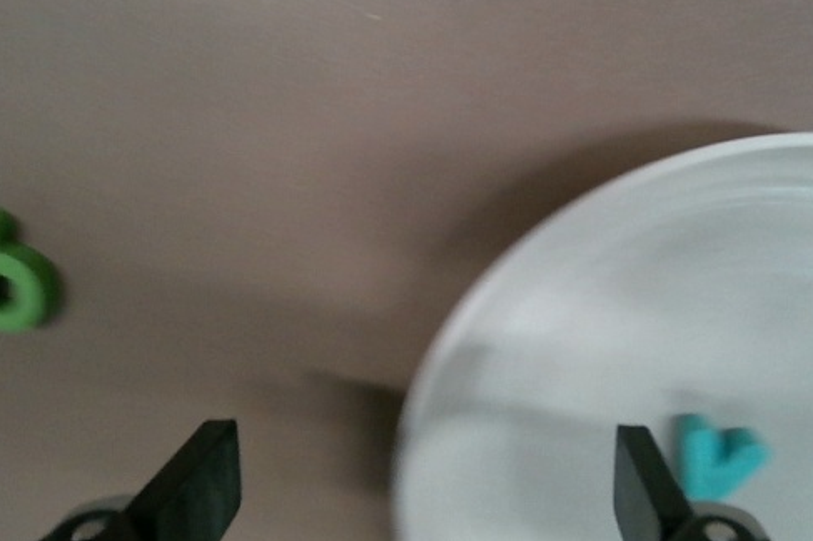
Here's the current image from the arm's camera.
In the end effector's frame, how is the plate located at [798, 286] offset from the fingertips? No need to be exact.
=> right 0.10 metres; up 0.04 metres; forward 0.02 metres
